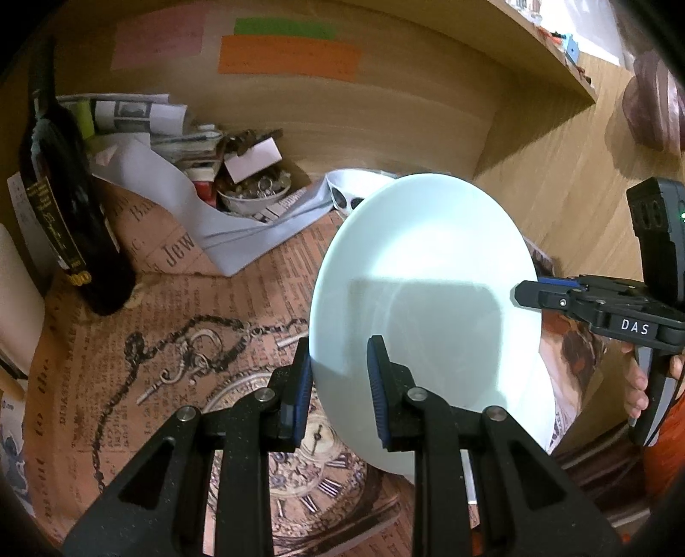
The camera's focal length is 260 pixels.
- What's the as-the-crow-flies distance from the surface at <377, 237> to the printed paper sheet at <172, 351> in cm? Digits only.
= 18.7
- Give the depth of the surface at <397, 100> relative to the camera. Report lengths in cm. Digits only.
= 36.4
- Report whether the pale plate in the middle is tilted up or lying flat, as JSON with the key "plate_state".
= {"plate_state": "tilted up"}
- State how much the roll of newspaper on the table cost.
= Can't tell from the photo.
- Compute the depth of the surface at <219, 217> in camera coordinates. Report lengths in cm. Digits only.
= 29.6
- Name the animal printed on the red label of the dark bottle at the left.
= The label is black with gold, not red.
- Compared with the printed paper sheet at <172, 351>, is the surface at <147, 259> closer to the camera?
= nope
